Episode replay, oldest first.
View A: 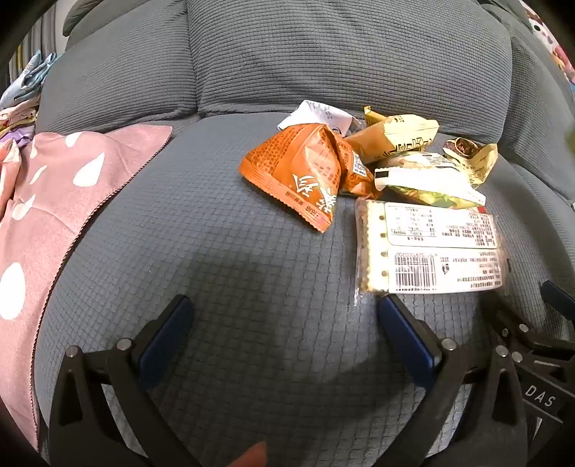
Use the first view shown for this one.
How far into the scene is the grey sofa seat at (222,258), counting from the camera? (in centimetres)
13 cm
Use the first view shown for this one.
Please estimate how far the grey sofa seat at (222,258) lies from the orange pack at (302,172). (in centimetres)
7 cm
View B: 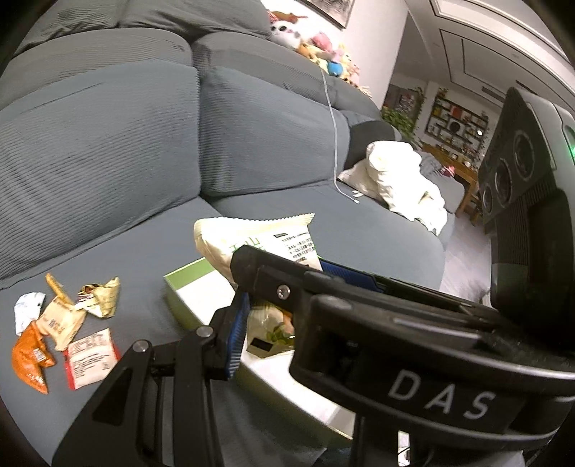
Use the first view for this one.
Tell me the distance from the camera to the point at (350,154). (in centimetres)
14 cm
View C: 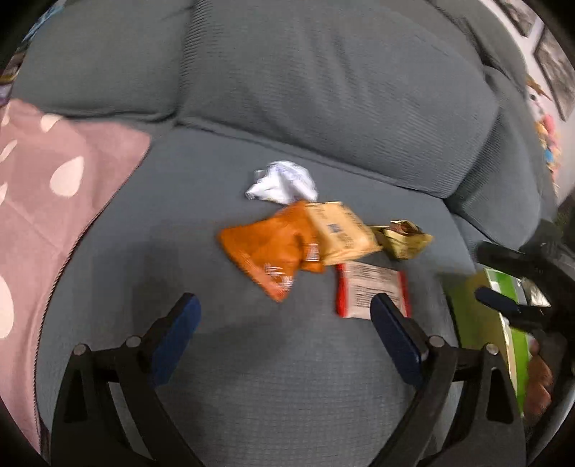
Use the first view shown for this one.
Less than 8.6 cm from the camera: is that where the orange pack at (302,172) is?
No
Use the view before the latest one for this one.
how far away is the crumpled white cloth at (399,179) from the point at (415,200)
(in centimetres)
12 cm
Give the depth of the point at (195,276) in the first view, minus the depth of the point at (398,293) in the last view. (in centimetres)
-11 cm
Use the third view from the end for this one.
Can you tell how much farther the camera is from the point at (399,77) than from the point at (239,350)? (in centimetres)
15 cm
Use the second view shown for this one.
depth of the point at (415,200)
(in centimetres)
81 cm
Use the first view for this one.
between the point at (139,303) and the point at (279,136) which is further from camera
The point at (279,136)
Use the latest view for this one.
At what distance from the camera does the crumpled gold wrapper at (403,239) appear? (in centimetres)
26 cm
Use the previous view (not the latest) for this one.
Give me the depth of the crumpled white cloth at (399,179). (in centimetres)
79 cm
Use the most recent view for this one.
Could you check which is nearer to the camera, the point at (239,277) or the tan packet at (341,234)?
The point at (239,277)
